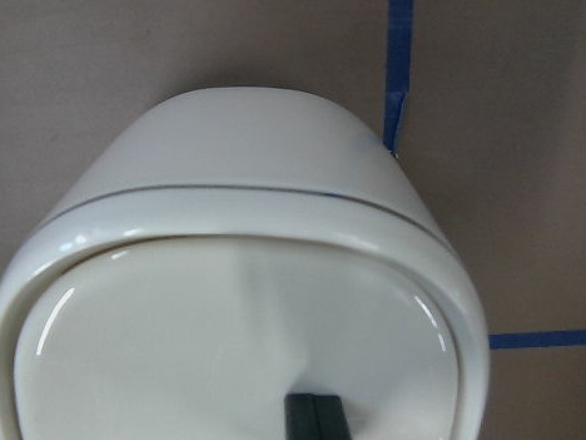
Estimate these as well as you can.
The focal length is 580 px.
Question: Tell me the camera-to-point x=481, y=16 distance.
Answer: Approximately 0.233 m.

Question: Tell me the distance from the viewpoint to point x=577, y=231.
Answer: Approximately 0.279 m.

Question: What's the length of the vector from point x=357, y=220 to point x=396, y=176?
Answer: Approximately 0.062 m.

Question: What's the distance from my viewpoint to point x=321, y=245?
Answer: Approximately 0.129 m.

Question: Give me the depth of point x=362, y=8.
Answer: Approximately 0.230 m.

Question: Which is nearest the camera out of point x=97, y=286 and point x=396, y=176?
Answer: Point x=97, y=286.

